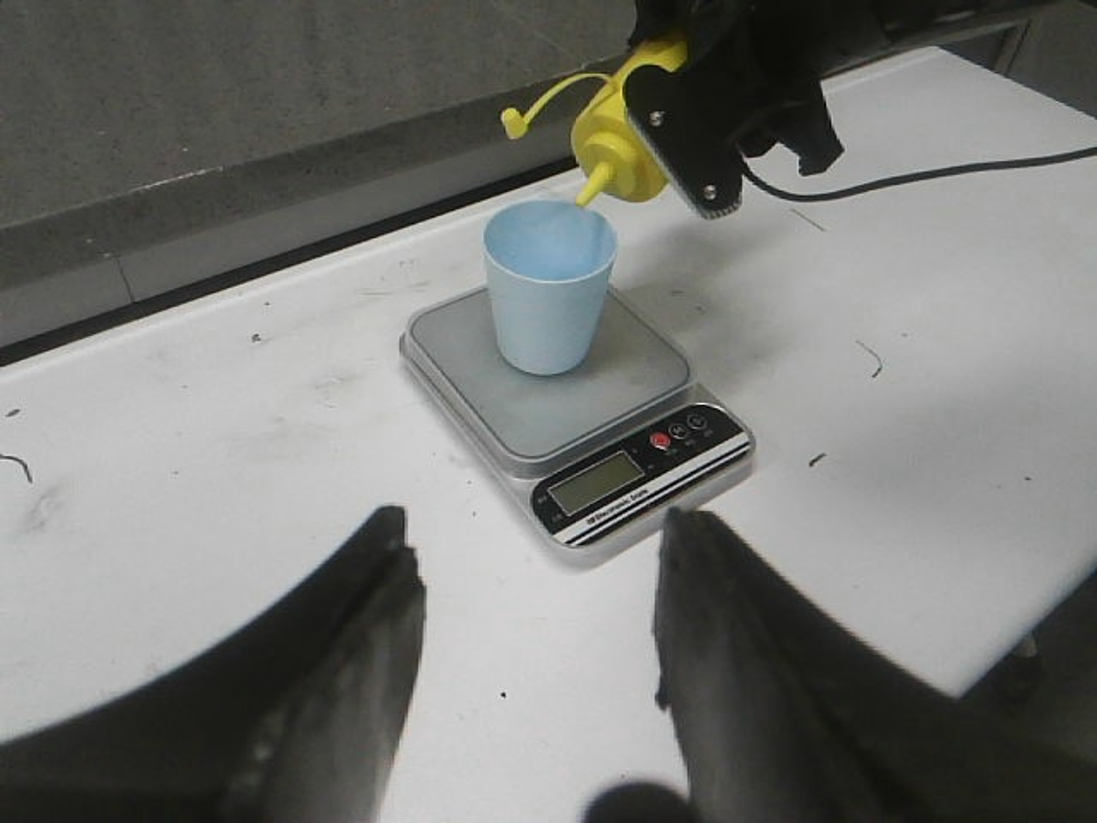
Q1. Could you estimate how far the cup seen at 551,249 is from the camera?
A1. It's roughly 498 mm from the lens.

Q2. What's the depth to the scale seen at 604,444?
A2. Around 483 mm.

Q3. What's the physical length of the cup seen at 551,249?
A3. Best guess, 100 mm.

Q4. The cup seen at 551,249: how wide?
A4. Around 64 mm across.

